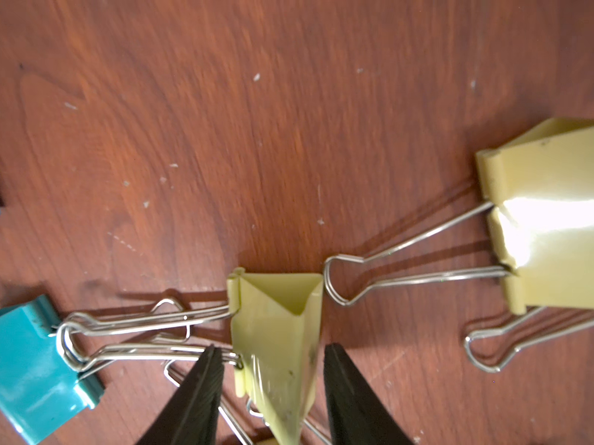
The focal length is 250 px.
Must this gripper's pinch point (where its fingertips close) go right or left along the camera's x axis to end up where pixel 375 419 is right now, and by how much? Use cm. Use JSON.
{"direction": "right", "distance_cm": 2.8}

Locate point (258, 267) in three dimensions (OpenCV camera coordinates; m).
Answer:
(-0.015, 0.016, 0.094)

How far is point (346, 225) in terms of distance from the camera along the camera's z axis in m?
0.091

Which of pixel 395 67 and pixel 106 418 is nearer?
pixel 395 67

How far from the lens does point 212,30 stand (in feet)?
0.235

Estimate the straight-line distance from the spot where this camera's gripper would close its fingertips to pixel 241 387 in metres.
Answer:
0.017

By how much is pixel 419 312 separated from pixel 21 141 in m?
0.155

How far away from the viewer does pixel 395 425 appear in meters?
0.066

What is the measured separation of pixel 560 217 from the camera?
0.253ft

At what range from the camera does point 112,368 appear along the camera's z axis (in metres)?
0.105

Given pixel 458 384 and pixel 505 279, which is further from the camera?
pixel 458 384

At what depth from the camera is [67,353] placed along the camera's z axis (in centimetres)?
9.6

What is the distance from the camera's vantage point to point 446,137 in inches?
3.30

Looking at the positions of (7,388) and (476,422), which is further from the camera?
(476,422)

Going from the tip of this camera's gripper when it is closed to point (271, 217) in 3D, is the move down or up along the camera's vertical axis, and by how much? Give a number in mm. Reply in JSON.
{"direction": "up", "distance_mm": 51}

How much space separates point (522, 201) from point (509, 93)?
0.031 m

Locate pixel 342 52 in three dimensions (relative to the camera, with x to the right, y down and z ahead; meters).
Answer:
(0.013, -0.047, 0.075)

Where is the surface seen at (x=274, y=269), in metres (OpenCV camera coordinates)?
(-0.009, 0.017, 0.094)

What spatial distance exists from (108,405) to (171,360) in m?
0.043

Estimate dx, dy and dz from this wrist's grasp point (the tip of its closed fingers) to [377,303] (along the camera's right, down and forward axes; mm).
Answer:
(38, -20, 4)

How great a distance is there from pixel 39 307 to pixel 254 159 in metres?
0.103

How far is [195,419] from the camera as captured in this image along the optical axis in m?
0.065

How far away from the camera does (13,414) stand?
3.48 inches

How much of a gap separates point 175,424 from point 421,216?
0.093m

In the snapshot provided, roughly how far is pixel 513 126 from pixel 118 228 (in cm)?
13.7
